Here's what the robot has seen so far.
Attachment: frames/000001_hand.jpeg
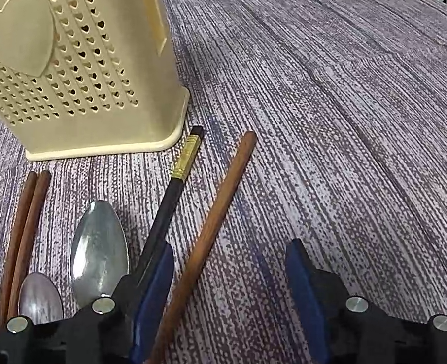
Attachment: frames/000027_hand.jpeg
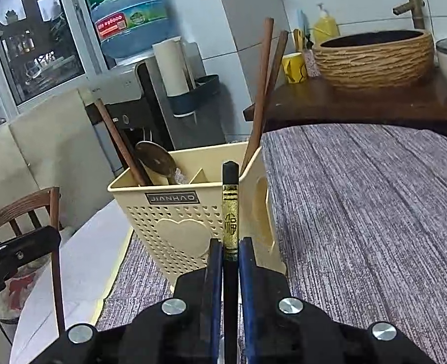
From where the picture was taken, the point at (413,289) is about 242 millimetres away.
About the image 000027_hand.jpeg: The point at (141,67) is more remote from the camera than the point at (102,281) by 420 millimetres.
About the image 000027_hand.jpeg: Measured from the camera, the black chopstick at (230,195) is 126 millimetres away.
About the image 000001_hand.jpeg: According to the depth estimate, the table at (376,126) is 170 millimetres from the camera.
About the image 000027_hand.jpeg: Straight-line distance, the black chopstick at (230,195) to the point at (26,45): 1190 millimetres.
